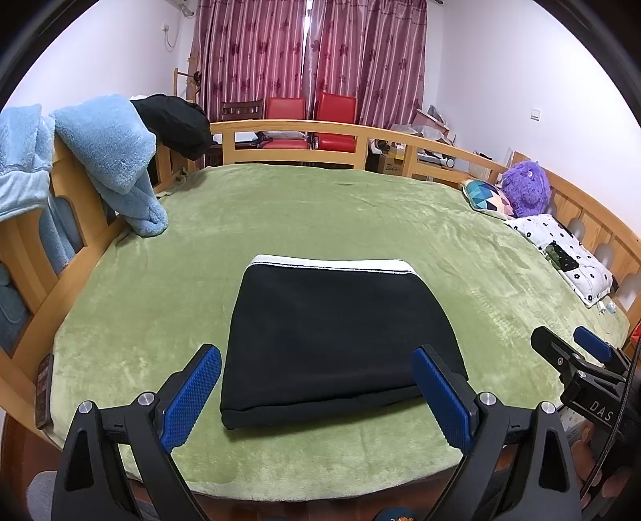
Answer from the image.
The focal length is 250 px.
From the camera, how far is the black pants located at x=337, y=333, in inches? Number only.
13.6
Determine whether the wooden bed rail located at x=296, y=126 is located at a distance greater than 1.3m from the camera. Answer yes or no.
No
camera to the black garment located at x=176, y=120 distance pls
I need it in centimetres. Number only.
62.5
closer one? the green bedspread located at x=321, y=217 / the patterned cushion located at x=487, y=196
green bedspread
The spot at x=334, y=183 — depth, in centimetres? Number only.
99.6
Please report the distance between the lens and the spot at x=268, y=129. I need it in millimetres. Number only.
1008
